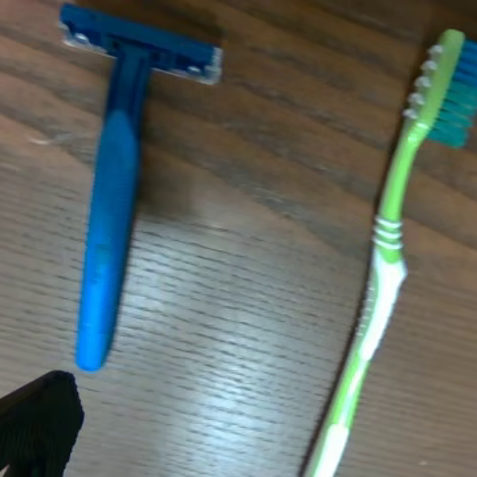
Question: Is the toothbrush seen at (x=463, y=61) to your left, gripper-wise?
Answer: no

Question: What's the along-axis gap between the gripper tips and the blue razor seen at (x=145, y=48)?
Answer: 5.2 cm

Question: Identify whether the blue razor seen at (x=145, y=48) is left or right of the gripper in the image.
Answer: left

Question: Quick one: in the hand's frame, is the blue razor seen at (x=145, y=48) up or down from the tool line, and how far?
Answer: up: 6.8 cm

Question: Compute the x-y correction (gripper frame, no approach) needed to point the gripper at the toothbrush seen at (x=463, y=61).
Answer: right: 5.4 cm, up: 6.4 cm

